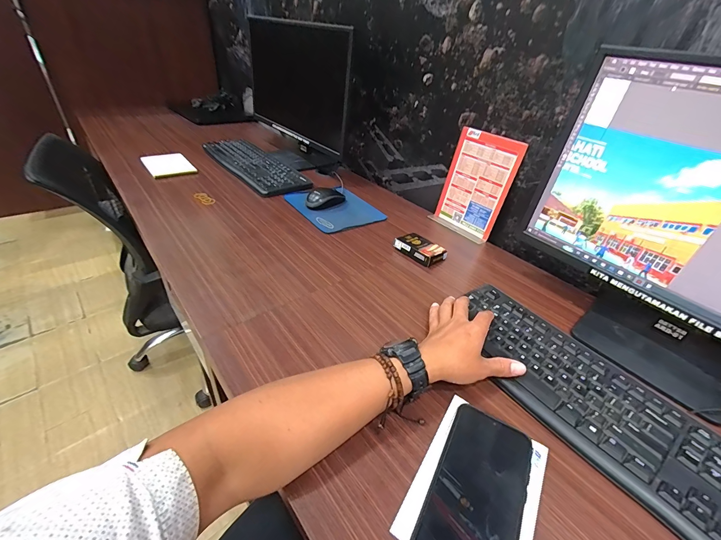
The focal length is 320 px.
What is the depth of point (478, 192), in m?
0.690
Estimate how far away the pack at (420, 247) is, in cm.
64.3
